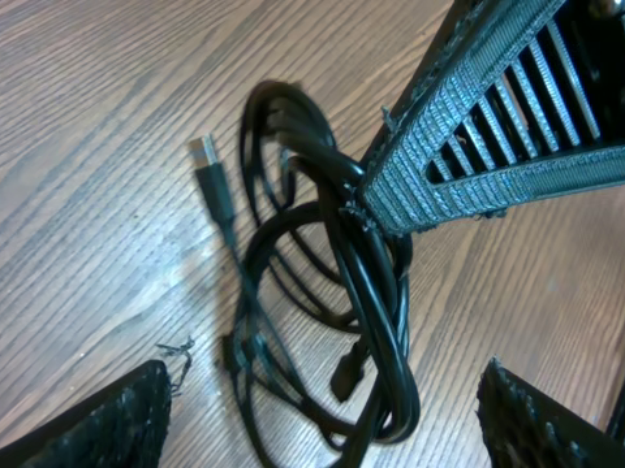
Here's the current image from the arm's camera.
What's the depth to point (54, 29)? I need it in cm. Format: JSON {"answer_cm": 32.0}
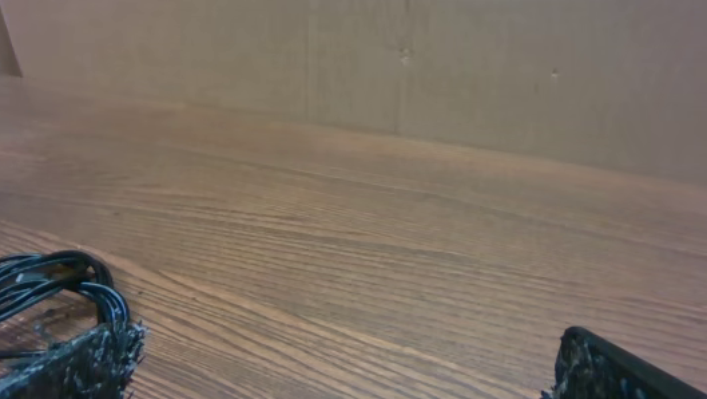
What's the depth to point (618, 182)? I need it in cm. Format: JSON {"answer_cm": 52.8}
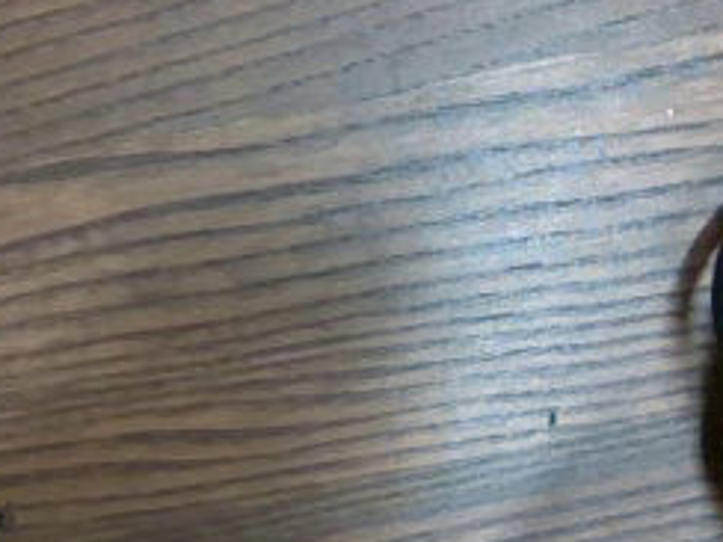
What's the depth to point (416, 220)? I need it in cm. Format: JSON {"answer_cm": 18.8}
